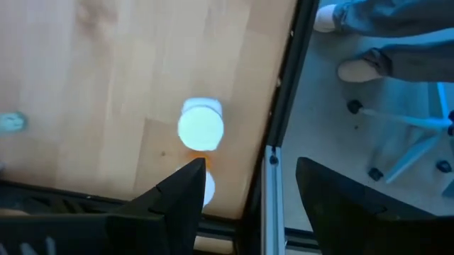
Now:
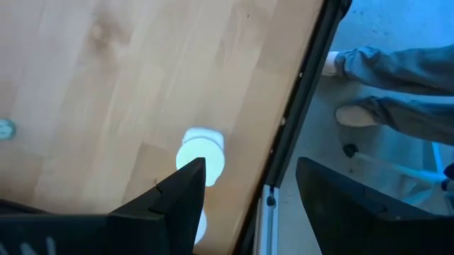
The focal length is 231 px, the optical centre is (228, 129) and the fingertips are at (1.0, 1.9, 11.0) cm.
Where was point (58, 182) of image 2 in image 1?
[74, 164]
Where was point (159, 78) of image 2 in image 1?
[152, 54]
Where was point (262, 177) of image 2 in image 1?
[263, 139]
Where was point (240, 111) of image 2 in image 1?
[235, 77]
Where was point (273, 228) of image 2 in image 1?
[277, 188]
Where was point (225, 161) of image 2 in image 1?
[225, 127]
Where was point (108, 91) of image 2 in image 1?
[105, 72]
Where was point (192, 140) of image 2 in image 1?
[191, 109]
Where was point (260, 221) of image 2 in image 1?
[265, 183]
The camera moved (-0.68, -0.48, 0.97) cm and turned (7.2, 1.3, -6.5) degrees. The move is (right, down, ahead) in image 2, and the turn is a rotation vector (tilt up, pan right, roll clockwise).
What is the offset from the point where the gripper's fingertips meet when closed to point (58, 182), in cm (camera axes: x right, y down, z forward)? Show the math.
Same point in image 1: (74, 164)
Lens distortion: small
With the camera's turn undone = (74, 164) rotated by (-7.2, -1.3, 6.5) degrees = (58, 176)
Disparity in y = 176 - 182 = -6 px, too small to triangulate
Depth: about 25.6 cm
Right of the camera: about -19.2 cm
Down from the camera: about 5.9 cm
Offset = (right, down, depth) - fingertips = (-19.2, 5.9, 25.6) - (1.0, 1.9, 11.0) = (-20.2, 4.0, 14.6) cm
Would closing now pinch that exact spot? no
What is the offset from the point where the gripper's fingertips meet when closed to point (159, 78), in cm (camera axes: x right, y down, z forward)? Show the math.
Same point in image 1: (152, 54)
Lens distortion: small
With the camera's turn undone = (152, 54) rotated by (-7.2, -1.3, 6.5) degrees = (156, 76)
Disparity in x = 156 - 159 = -3 px, too small to triangulate
Depth: about 25.9 cm
Right of the camera = (x - centre x) * depth / focal length = (159 - 228) * 25.9 / 231 = -7.7 cm
Down from the camera = (y - centre y) * depth / focal length = (78 - 129) * 25.9 / 231 = -5.7 cm
Offset = (right, down, depth) - fingertips = (-7.7, -5.7, 25.9) - (1.0, 1.9, 11.0) = (-8.7, -7.6, 14.9) cm
Would closing now pinch that exact spot? no
